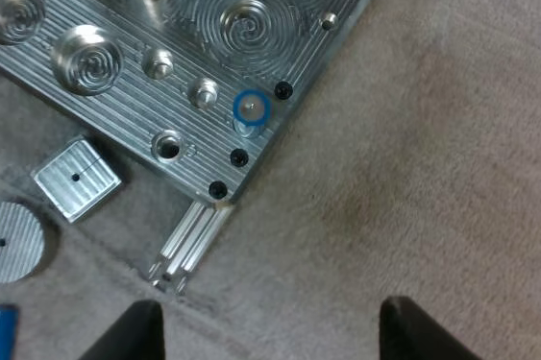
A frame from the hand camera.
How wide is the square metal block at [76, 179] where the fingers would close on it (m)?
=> 0.039 metres.
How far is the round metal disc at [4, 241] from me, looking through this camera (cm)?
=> 34.7 centimetres.
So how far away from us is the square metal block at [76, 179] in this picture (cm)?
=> 35.0 centimetres.
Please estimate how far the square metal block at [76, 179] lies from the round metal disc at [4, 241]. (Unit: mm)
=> 55 millimetres.
